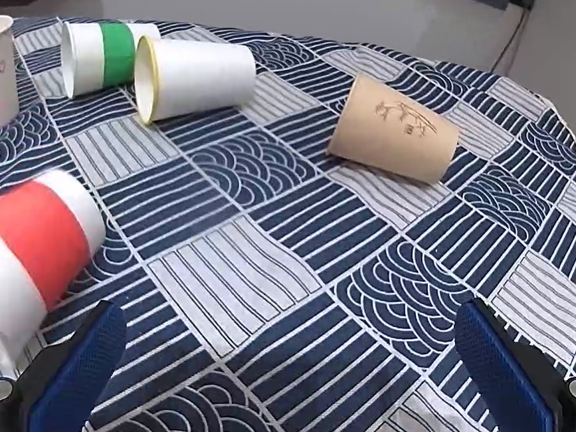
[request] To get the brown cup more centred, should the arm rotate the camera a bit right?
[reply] yes
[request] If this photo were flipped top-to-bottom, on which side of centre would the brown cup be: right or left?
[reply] right
